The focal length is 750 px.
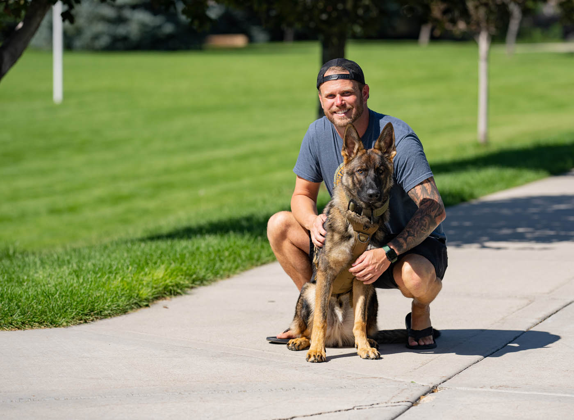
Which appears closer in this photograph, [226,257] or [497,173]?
[226,257]

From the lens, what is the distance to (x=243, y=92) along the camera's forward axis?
32.6m

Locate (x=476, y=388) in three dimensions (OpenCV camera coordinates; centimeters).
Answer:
(100, 94, 393)

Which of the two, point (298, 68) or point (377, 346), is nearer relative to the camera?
point (377, 346)

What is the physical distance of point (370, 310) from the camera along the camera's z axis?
4723 mm

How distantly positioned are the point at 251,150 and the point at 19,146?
25.2ft

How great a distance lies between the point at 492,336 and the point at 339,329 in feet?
3.37

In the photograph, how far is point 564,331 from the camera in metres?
4.95

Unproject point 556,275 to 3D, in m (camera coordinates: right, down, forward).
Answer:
(2.34, 0.57, 6.49)

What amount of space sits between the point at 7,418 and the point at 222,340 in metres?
1.67

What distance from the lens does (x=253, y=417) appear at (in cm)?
353

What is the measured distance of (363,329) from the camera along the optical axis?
4539mm

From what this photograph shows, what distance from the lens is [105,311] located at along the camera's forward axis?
557 centimetres

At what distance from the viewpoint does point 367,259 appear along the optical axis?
4.28 metres

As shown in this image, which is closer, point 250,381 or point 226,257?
point 250,381

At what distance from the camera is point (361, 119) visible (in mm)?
4668

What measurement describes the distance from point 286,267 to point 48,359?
165cm

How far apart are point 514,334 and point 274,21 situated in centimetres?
715

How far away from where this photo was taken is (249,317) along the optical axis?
5.56m

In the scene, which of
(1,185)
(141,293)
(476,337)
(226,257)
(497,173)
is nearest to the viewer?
(476,337)

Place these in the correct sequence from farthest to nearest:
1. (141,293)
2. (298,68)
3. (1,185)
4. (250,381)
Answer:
(298,68) → (1,185) → (141,293) → (250,381)

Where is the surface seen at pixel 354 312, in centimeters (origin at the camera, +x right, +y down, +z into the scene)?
(42, 63, 458)

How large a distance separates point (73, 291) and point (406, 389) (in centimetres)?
296
